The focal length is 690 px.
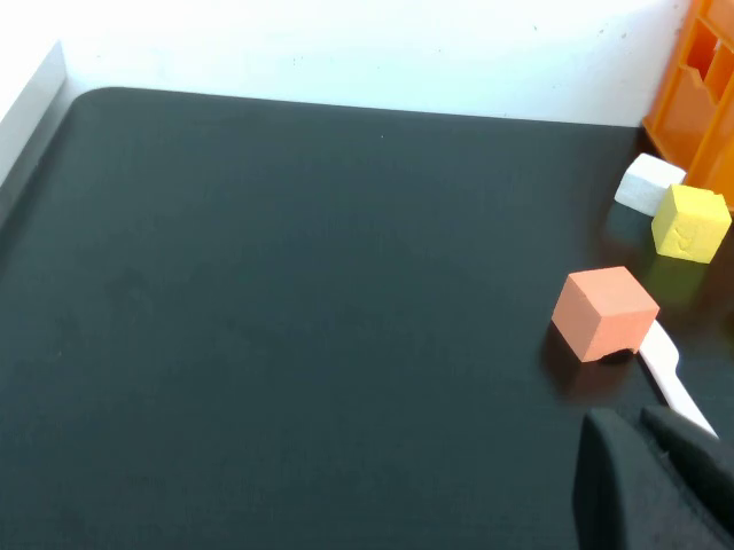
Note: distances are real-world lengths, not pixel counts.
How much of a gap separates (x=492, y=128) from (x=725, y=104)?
18.9 cm

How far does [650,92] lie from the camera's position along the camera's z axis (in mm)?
638

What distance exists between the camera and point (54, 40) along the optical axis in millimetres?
571

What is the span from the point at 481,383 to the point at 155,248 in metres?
0.22

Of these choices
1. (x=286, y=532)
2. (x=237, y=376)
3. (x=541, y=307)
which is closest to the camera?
(x=286, y=532)

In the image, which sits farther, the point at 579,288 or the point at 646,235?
the point at 646,235

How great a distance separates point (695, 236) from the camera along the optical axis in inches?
19.20

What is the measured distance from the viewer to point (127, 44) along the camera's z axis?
581mm

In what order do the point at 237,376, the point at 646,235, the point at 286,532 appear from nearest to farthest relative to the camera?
the point at 286,532 → the point at 237,376 → the point at 646,235

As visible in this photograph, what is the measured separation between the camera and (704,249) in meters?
0.49

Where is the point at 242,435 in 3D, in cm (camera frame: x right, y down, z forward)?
(-5.9, 7.4, 34.1)

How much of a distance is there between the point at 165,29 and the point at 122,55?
1.80 inches

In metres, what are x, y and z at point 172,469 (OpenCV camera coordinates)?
(-0.088, 0.086, 0.323)

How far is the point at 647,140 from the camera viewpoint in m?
0.64

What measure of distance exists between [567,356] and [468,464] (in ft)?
0.35

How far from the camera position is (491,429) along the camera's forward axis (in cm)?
36.1

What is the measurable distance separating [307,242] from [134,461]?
19.3 cm

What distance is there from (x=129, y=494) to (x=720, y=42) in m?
0.53

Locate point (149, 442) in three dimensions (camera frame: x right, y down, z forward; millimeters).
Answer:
(-102, 76, 333)

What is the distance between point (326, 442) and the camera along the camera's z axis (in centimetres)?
34.3

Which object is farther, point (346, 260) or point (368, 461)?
point (346, 260)

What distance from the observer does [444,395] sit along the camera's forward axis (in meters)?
0.38
